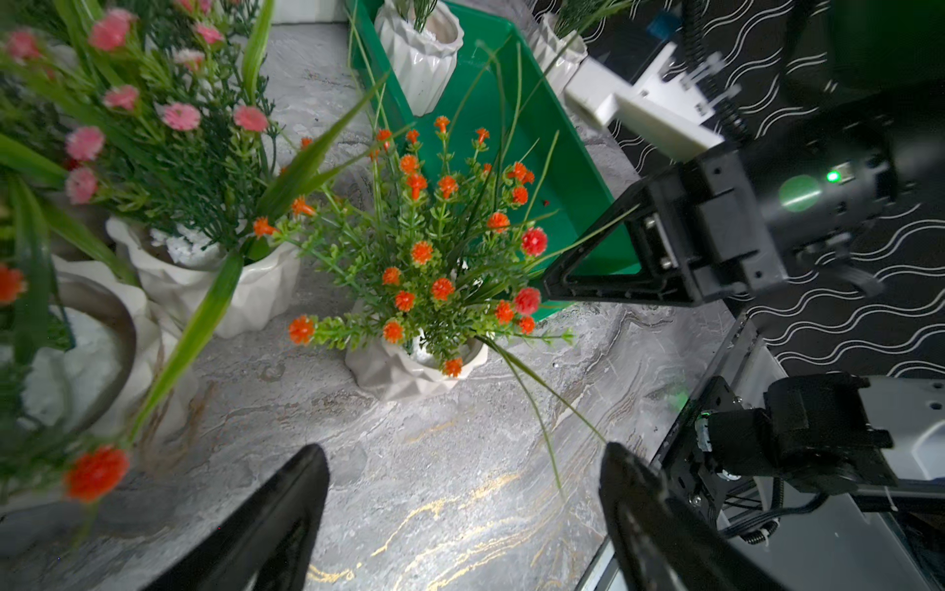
Does aligning the hand with the pot seen at <421, 58> involve moving right?
Options: No | Yes
No
Does the TCP fall short of the pot seen at <421, 58> after 24 in along its heading?
Options: No | Yes
No
Is the pot seen at <421, 58> higher or lower than the gripper's aim point in the wrist camera, and by what distance?
Options: up 5 in | down 5 in
up 5 in
